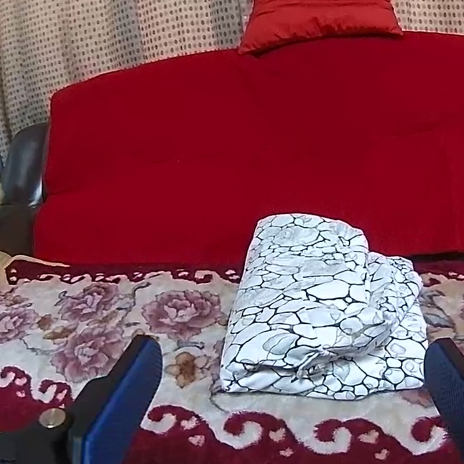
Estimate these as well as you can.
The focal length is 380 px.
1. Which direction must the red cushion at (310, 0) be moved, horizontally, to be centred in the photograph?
left
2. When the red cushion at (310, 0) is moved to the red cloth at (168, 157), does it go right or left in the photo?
left
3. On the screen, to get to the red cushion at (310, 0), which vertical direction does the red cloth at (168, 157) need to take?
up
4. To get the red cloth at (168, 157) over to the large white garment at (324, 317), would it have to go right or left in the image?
right
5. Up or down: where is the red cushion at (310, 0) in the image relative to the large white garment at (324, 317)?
up
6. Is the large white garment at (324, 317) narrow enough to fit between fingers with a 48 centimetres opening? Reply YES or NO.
YES
